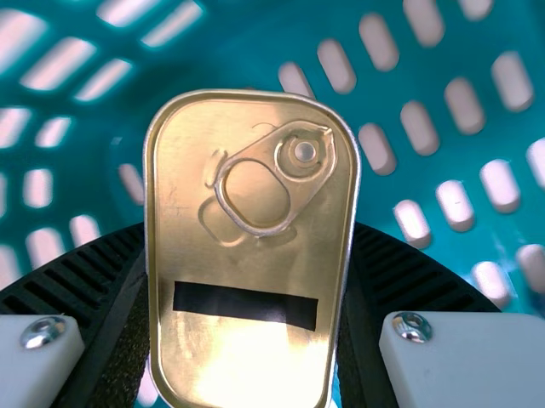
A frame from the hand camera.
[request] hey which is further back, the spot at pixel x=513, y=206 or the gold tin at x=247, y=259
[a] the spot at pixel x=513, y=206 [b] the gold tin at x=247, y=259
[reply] a
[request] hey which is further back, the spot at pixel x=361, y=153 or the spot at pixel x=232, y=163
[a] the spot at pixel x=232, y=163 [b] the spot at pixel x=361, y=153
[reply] b
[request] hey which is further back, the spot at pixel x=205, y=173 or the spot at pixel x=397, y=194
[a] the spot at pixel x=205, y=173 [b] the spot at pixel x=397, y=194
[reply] b
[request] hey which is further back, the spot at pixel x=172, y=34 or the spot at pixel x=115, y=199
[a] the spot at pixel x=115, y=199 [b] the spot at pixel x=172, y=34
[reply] a
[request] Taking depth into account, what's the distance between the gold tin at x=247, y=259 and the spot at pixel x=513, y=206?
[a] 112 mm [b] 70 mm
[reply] a
